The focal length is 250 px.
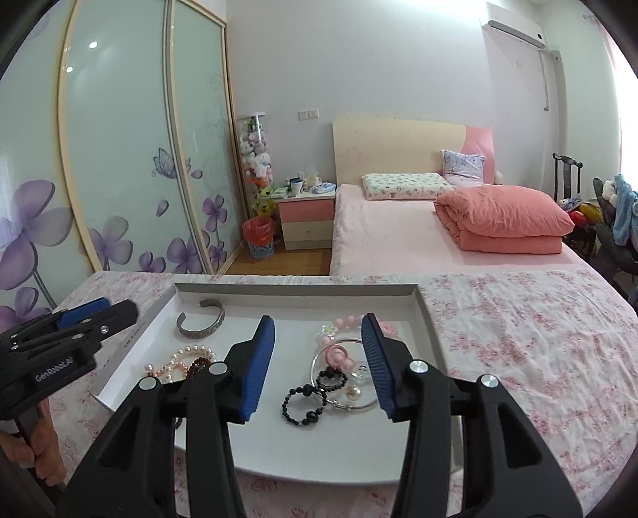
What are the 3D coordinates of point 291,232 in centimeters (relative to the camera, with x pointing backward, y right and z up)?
(-200.2, -22.2, 21.1)

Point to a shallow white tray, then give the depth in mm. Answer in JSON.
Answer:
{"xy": [159, 314], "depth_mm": 272}

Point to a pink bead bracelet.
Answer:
(347, 322)

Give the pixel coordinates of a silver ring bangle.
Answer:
(339, 370)

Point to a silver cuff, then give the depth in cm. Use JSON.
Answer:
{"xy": [203, 324], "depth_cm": 27.9}

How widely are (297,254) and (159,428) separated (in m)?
1.97

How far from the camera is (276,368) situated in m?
0.22

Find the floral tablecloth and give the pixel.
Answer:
[538,346]

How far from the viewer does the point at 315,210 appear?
1.88m

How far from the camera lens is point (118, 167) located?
817 mm

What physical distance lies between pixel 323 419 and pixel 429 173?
206.2cm

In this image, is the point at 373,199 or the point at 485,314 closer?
the point at 485,314

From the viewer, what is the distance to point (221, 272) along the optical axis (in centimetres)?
180.8

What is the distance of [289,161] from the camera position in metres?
2.06

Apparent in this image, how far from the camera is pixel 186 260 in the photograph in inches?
55.61

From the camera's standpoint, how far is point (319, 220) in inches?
75.48

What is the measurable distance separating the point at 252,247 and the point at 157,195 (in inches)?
37.32

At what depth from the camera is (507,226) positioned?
2.720ft

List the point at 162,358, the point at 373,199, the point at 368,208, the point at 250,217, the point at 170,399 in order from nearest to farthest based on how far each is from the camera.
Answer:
1. the point at 170,399
2. the point at 162,358
3. the point at 368,208
4. the point at 373,199
5. the point at 250,217

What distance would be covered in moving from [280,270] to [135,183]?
3.859ft

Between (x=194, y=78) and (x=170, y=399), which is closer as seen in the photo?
(x=170, y=399)

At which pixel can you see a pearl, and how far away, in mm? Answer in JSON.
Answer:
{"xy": [353, 393], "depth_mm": 189}

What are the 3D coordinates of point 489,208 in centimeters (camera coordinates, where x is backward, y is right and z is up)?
(-86.7, 74.1, 21.8)
